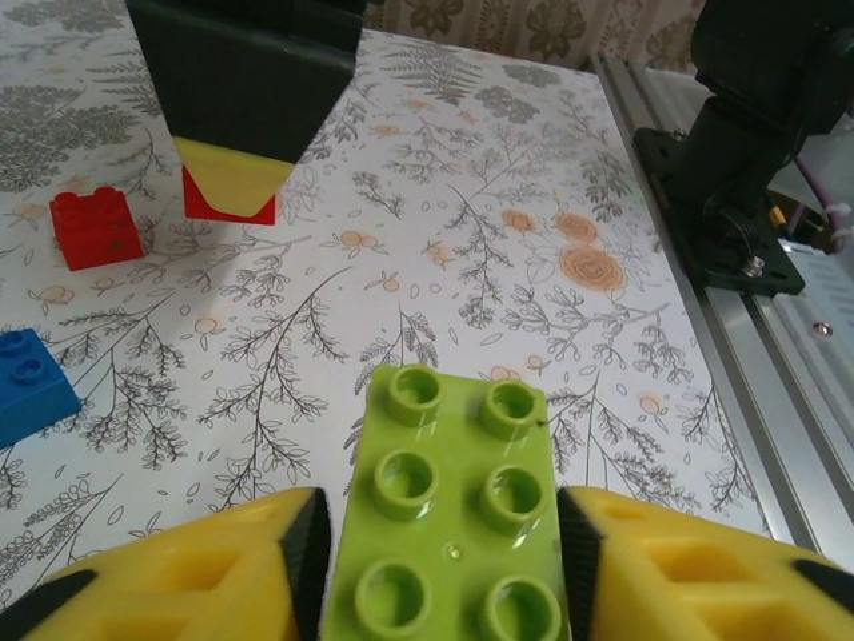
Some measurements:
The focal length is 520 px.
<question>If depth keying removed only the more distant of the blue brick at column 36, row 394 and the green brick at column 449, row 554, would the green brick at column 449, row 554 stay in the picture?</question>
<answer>yes</answer>
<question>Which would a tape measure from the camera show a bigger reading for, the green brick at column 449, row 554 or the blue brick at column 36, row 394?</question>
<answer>the blue brick</answer>
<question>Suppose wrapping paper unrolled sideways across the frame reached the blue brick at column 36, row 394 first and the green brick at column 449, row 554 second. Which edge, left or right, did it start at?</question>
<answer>left</answer>
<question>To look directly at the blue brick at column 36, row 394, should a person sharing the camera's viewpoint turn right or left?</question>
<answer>left</answer>
